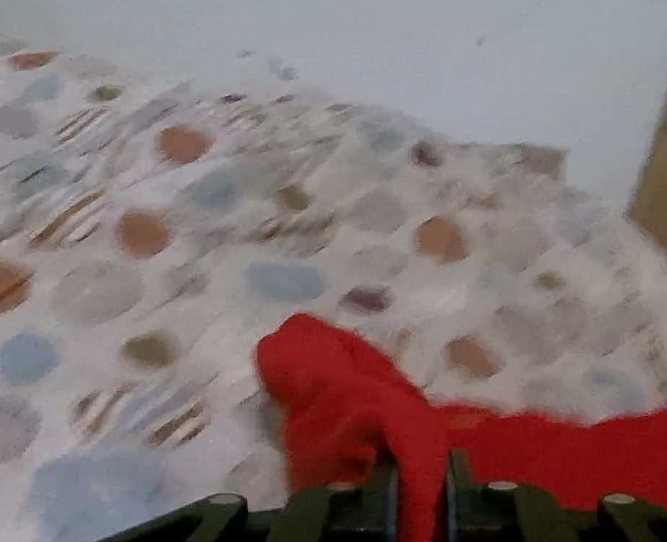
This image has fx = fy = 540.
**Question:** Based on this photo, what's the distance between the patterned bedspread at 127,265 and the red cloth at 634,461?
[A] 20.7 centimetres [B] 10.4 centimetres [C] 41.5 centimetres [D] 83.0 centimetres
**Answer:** [C]

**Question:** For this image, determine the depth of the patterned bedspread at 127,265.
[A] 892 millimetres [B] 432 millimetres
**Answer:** [B]

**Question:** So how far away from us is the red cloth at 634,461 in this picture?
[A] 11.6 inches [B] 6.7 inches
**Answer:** [A]

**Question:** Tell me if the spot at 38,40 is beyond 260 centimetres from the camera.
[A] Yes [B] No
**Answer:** [B]

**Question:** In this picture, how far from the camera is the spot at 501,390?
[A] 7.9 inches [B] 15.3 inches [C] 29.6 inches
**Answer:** [B]

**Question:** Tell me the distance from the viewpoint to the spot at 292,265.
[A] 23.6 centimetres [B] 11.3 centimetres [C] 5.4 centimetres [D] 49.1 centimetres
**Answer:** [D]

